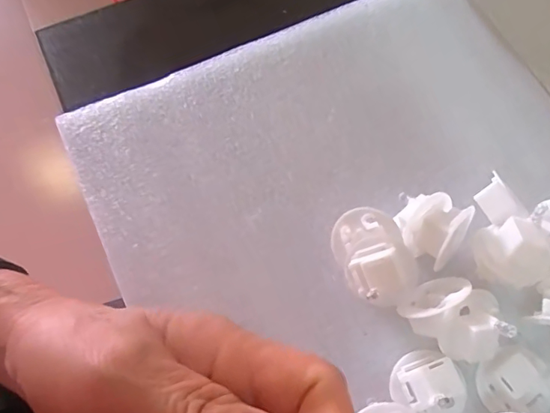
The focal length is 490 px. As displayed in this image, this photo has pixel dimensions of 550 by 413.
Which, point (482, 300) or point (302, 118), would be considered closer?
point (482, 300)

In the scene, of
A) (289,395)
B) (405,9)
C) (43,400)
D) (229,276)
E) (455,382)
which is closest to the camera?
(289,395)

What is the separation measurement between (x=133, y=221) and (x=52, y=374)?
10.4 cm

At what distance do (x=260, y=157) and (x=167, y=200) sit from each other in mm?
53

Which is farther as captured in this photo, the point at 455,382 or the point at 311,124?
the point at 311,124

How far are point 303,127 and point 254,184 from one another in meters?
0.043

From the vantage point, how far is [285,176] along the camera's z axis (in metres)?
0.255

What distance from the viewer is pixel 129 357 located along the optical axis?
14.7cm

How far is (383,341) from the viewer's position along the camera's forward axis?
21.5 centimetres

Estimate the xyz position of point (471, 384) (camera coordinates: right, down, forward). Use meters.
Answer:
(0.087, 0.079, 0.205)

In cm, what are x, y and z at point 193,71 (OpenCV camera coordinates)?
(-4.6, -7.5, 28.8)

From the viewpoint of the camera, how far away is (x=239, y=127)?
27.0cm

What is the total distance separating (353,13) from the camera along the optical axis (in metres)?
0.291

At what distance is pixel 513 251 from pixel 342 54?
0.143m

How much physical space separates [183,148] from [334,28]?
110 mm

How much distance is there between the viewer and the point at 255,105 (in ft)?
0.907

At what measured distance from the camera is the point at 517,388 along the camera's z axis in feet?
0.625

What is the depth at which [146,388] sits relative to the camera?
14.1cm

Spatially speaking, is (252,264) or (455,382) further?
(252,264)

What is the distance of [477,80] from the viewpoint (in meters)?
0.262

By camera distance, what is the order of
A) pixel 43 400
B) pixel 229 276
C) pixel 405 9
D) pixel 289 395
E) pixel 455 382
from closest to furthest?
pixel 289 395 → pixel 43 400 → pixel 455 382 → pixel 229 276 → pixel 405 9

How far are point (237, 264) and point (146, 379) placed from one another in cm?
9.6

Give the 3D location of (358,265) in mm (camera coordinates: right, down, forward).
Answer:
(38, 27, 217)
